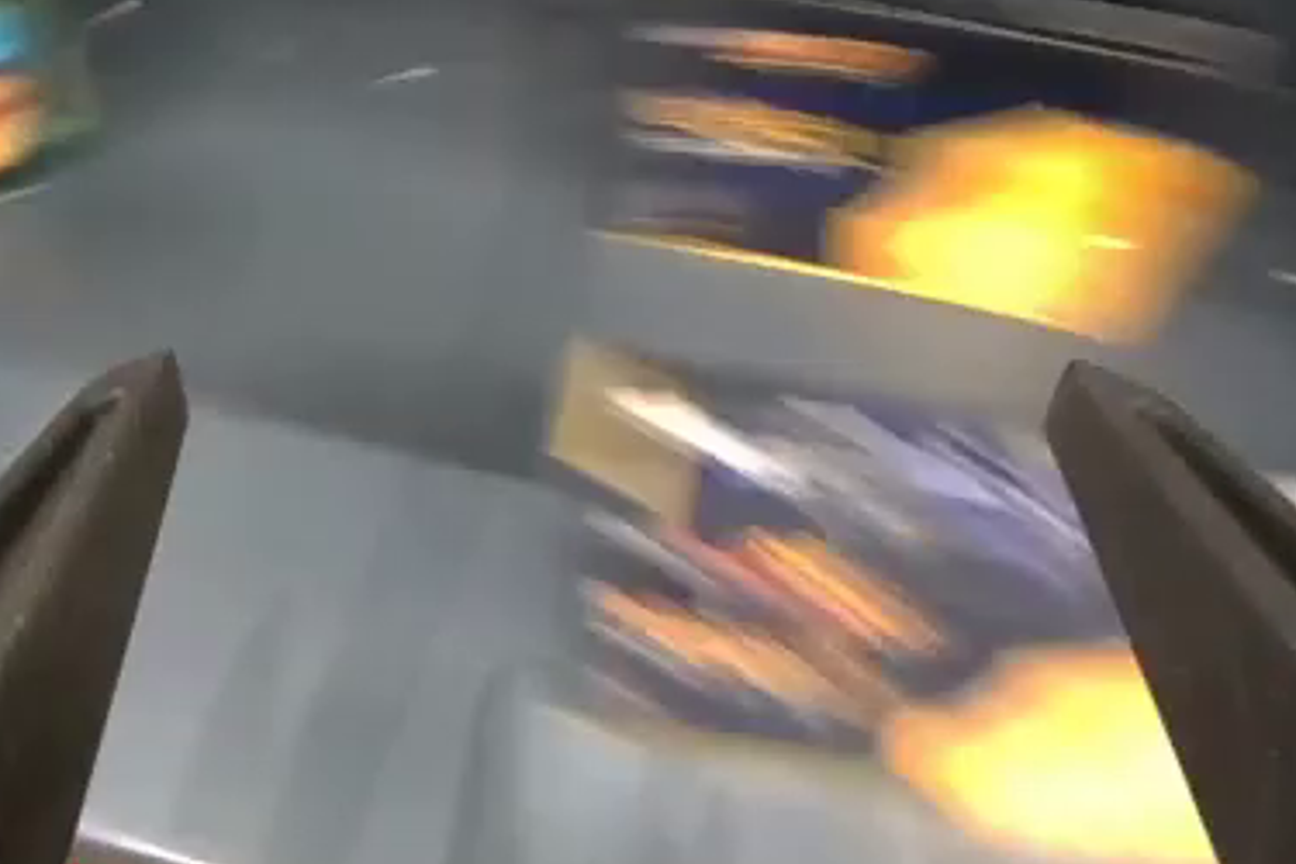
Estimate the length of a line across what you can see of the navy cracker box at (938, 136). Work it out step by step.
Physical size ≈ 24.3 cm
Edges: (615, 72), (1245, 198)
Apparent size = √((1245 - 615)² + (198 - 72)²) = 642 px
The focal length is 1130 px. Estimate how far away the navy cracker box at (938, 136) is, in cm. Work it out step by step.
Distance from the camera = focal length × physical size / apparent size = 1130 × 24.3 / 642 = 42.8 cm
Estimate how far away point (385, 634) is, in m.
0.319
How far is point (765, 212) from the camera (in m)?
0.428
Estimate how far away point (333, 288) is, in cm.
40.2
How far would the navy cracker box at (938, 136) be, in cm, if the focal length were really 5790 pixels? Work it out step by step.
Distance from the camera = focal length × physical size / apparent size = 5790 × 24.3 / 642 = 219.2 cm
